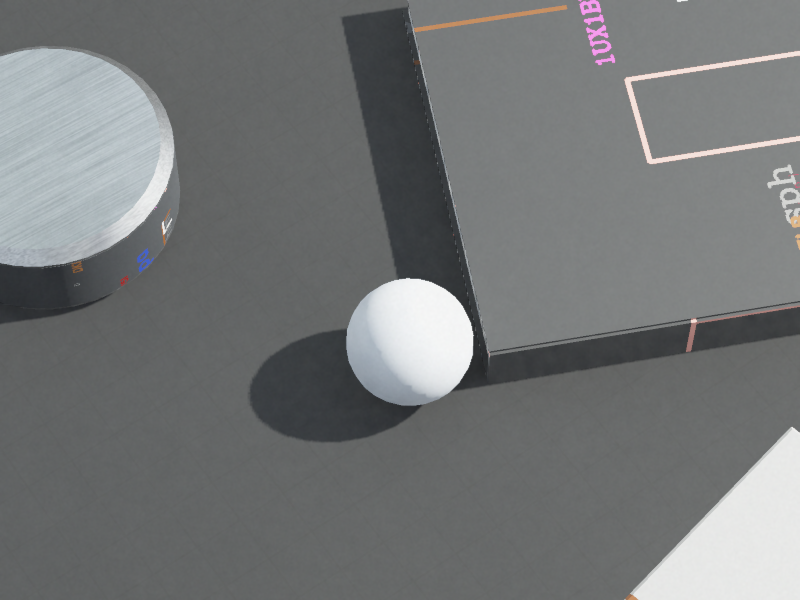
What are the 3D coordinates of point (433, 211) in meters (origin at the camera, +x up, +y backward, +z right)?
(0.029, -0.869, 0.011)

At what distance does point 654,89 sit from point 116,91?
0.582 feet

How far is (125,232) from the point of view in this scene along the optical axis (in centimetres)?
82.7

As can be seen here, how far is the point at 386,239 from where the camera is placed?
86.3cm

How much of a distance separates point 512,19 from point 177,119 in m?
0.118

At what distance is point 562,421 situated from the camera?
32.65 inches

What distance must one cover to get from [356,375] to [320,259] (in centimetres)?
5.7

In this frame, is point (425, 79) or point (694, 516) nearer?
point (694, 516)

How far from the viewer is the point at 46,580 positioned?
80.2cm

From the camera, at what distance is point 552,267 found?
2.738 feet

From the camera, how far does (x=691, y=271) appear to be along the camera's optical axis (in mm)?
834

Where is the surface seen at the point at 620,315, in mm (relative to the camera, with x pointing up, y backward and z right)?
(-5, -826, 69)

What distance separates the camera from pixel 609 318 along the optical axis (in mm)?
825

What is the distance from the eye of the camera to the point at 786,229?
2.762ft

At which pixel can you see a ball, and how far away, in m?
(409, 342), 0.801 m

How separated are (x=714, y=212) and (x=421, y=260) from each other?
9.7 centimetres

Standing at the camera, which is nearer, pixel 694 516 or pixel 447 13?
pixel 694 516
